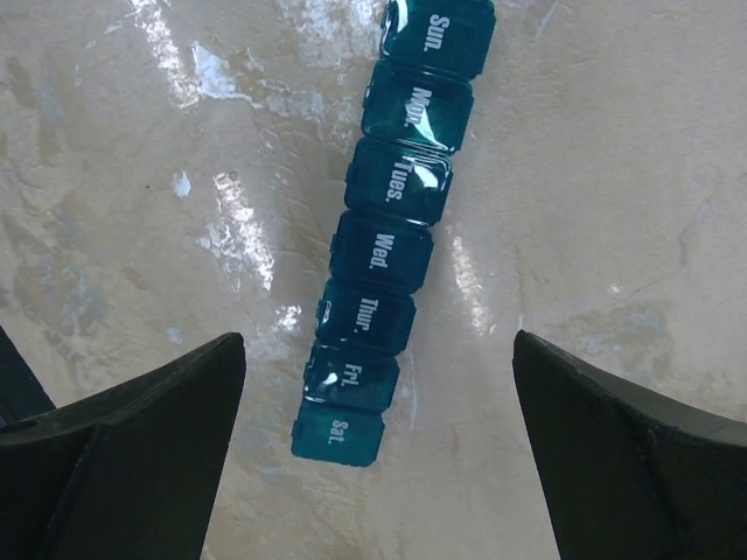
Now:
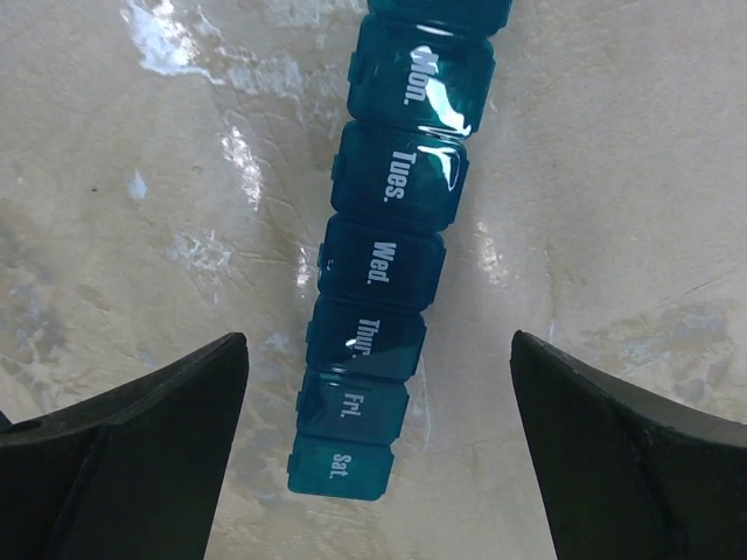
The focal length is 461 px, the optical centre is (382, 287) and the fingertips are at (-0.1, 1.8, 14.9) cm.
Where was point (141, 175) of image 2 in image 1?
[187, 176]
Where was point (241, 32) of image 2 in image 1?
[279, 69]
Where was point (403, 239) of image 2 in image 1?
[400, 232]
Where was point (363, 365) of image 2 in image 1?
[362, 340]
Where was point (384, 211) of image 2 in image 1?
[386, 209]
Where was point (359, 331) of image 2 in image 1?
[360, 309]
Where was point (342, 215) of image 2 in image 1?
[352, 211]
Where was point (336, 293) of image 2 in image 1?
[344, 275]
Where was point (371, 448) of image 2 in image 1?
[366, 415]
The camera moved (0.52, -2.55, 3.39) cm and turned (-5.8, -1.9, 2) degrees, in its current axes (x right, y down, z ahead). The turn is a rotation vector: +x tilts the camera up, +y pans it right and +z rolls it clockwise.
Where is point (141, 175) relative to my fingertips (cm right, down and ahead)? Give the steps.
In image 1: (187, 176)
Lens distortion: small
Without the rotation = (187, 176) rotated by (5.8, 1.9, -2) degrees = (195, 134)
Disparity in x = 195 - 141 = 54 px
Pixels from centre = 195 - 382 = -187 px
Depth = (focal length · move right - pixels from centre · move ahead) / disparity = (461 · 0.52 - (-187) · 3.39) / 54 = (239.72 - (-633.93)) / 54 = 873.65 / 54 = 16.2 cm
Right of the camera = (x - centre x) · depth / focal length = (141 - 382) · 16.2 / 461 = -8.5 cm
Down from the camera = (y - centre y) · depth / focal length = (175 - 287) · 16.2 / 461 = -3.9 cm
From the fingertips = (right, down, depth) - fingertips = (-8.5, -3.9, 16.2) - (-0.1, 1.8, 14.9) = (-8.4, -5.7, 1.3) cm
Is that point where the fingertips would close? no
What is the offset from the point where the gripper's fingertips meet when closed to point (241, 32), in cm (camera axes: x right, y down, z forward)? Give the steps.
In image 1: (279, 69)
Lens distortion: small
Without the rotation = (279, 69) rotated by (5.8, 1.9, -2) degrees = (281, 14)
Disparity in x = 281 - 241 = 40 px
Pixels from centre = 281 - 382 = -101 px
Depth = (focal length · move right - pixels from centre · move ahead) / disparity = (461 · 0.52 - (-101) · 3.39) / 40 = (239.72 - (-342.39)) / 40 = 582.11 / 40 = 14.6 cm
Right of the camera = (x - centre x) · depth / focal length = (241 - 382) · 14.6 / 461 = -4.5 cm
Down from the camera = (y - centre y) · depth / focal length = (32 - 287) · 14.6 / 461 = -8.1 cm
From the fingertips = (right, down, depth) - fingertips = (-4.5, -8.1, 14.6) - (-0.1, 1.8, 14.9) = (-4.4, -9.9, -0.3) cm
Is that point where the fingertips would close? no
